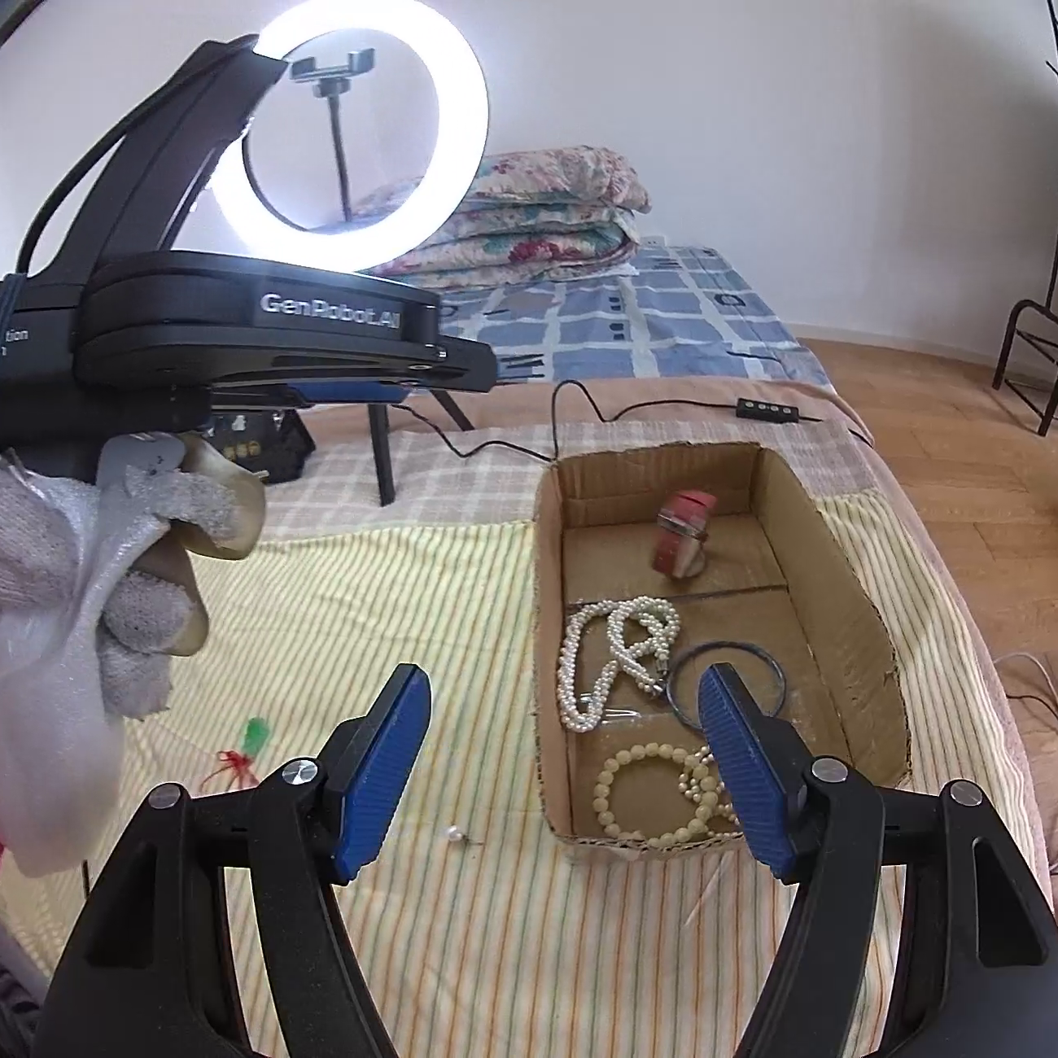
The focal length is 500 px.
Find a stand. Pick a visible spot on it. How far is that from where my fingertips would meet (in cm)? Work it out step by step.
Where the fingertips would meet: at (568, 679), depth ≈ 12.9 cm
Stand: at (679, 530), depth ≈ 30.0 cm
Forward = object depth − fingertip depth = 30.0 − 12.9 = 17.1 cm
Right of the fingertips ≈ 6.9 cm
Down from the fingertips ≈ -4.3 cm
Straight-line distance = √(forward² + right² + down²) = √(17.1² + 6.9² + (-4.3)²) = 18.9 cm
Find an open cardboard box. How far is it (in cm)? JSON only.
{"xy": [835, 559], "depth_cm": 26.2}
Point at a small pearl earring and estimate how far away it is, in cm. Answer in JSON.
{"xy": [455, 834], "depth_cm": 22.1}
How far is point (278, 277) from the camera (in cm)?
7.5
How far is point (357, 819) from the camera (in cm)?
6.8
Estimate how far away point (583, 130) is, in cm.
112.0
